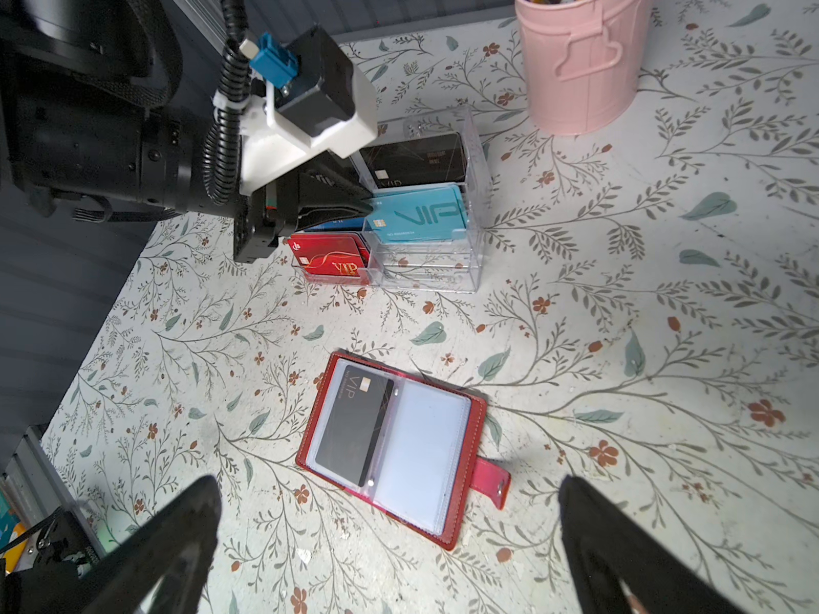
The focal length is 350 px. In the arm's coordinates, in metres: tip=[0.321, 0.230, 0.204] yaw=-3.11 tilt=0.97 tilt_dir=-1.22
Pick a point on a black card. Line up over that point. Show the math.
Black card: at (353, 425)
Going straight down, the gripper lands at: (495, 478)
Offset right in the picture ≈ -0.119 m
Offset up in the picture ≈ 0.040 m
Picture right, in the arm's axes = (cos(yaw), sin(yaw)) = (cos(-3.11), sin(-3.11)) = (-1.000, -0.032)
Picture up, in the arm's axes = (-sin(yaw), cos(yaw)) = (0.032, -1.000)
Move = offset right × picture right + offset up × picture up = -0.119 × (-1.000, -0.032) + 0.040 × (0.032, -1.000) = (0.120, -0.036) m
Target = tip + move = (0.321, 0.230) + (0.120, -0.036) = (0.441, 0.194) m
Length of the move = √(0.120² + (-0.036)²) = 0.125 m
Lined up already (within 0.02 m)? 0.125 ≥ 0.02, so no
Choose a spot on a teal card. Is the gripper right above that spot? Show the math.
Teal card: at (417, 213)
Going straight down, the gripper lands at: (495, 478)
Offset right in the picture ≈ -0.032 m
Offset up in the picture ≈ 0.190 m
Picture right, in the arm's axes = (cos(yaw), sin(yaw)) = (cos(-3.11), sin(-3.11)) = (-1.000, -0.032)
Picture up, in the arm's axes = (-sin(yaw), cos(yaw)) = (0.032, -1.000)
Move = offset right × picture right + offset up × picture up = -0.032 × (-1.000, -0.032) + 0.190 × (0.032, -1.000) = (0.038, -0.189) m
Target = tip + move = (0.321, 0.230) + (0.038, -0.189) = (0.359, 0.041) m
Length of the move = √(0.038² + (-0.189)²) = 0.193 m
Lined up (within 0.02 m)? 0.193 ≥ 0.02, so no
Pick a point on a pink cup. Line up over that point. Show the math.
Pink cup: at (582, 69)
Going straight down, the gripper lands at: (495, 478)
Offset right in the picture ≈ 0.107 m
Offset up in the picture ≈ 0.259 m
Picture right, in the arm's axes = (cos(yaw), sin(yaw)) = (cos(-3.11), sin(-3.11)) = (-1.000, -0.032)
Picture up, in the arm's axes = (-sin(yaw), cos(yaw)) = (0.032, -1.000)
Move = offset right × picture right + offset up × picture up = 0.107 × (-1.000, -0.032) + 0.259 × (0.032, -1.000) = (-0.099, -0.262) m
Target = tip + move = (0.321, 0.230) + (-0.099, -0.262) = (0.222, -0.032) m
Length of the move = √((-0.099)² + (-0.262)²) = 0.280 m
Lined up already (within 0.02 m)? 0.280 ≥ 0.02, so no
